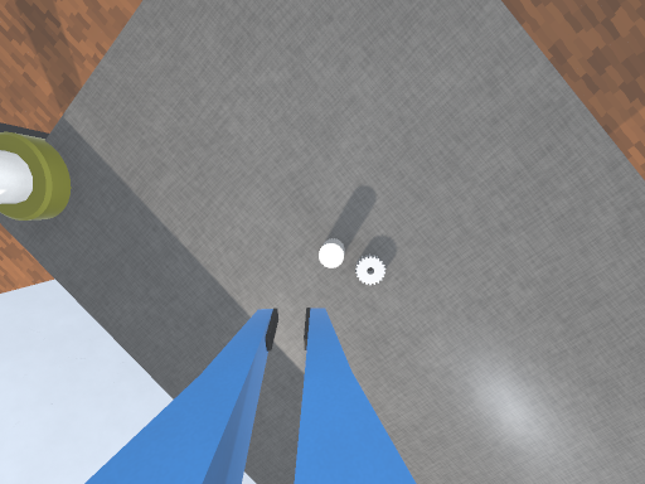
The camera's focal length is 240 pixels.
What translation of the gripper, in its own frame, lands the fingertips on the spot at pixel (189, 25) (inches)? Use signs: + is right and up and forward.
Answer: (-4.3, 6.6, 7.9)
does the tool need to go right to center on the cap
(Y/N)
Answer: Y
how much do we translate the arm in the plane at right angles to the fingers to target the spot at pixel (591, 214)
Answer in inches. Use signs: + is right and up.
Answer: (9.8, 0.3)
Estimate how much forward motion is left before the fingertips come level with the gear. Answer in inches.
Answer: 4.8
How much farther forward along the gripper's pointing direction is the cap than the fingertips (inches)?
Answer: 4.5
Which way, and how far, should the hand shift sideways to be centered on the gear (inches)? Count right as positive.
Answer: 2.4
